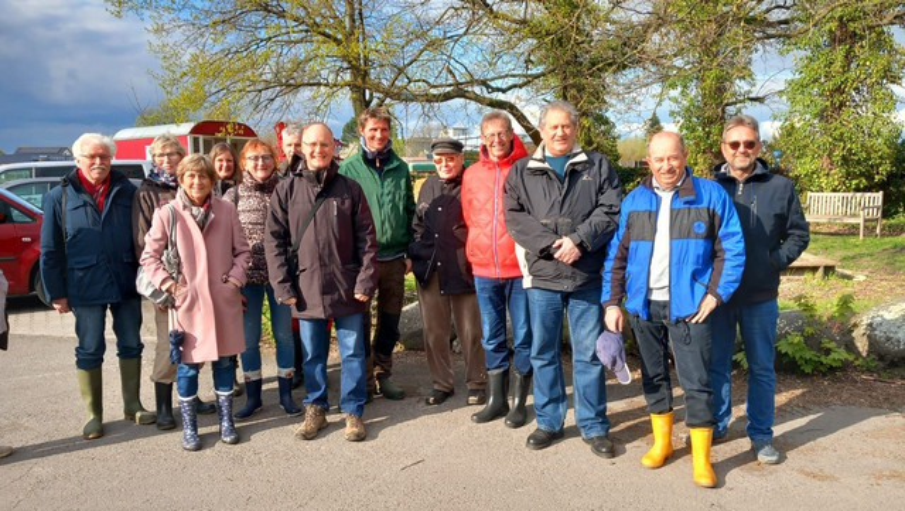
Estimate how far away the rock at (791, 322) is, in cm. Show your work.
Opposite edges: (781, 310), (781, 338)
True size ≈ 22.2 cm
Size in the image = 338 - 310 = 28 px
Focal length ≈ 670 px
Distance = focal length · true size / size in the image = 670 · 22.2 / 28 = 531.2 cm
